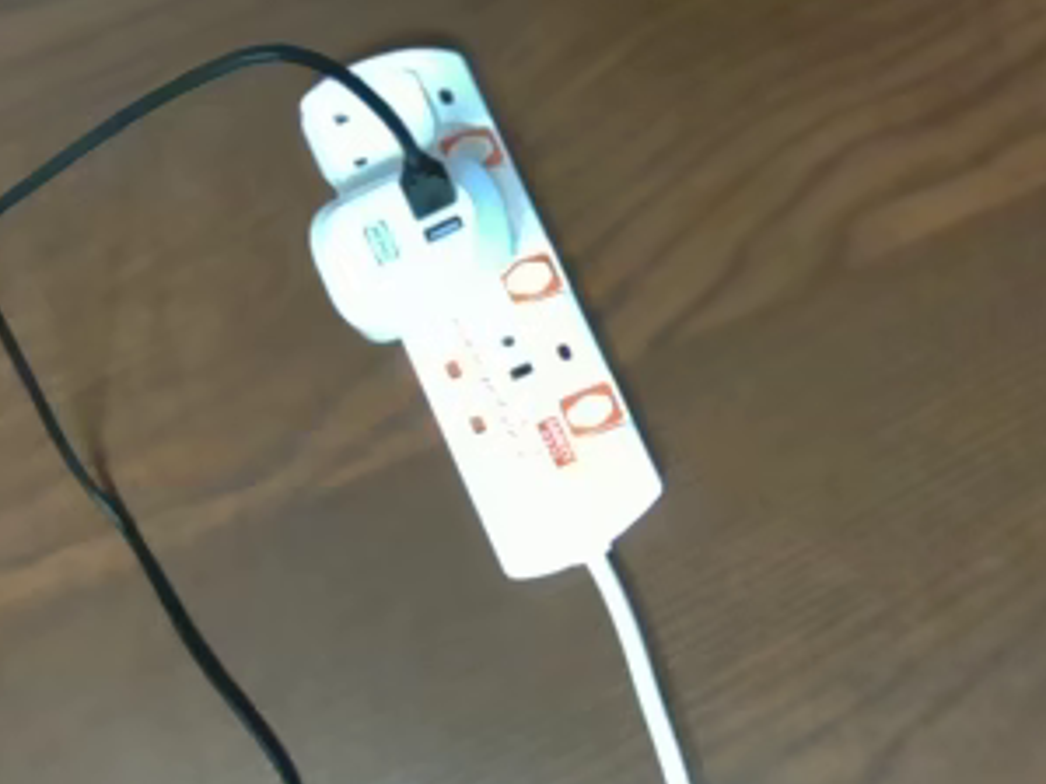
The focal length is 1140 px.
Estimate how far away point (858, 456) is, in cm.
42.1
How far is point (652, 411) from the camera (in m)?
0.433
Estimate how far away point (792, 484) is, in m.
0.423
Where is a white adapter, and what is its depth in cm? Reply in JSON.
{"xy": [449, 285], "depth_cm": 39.4}
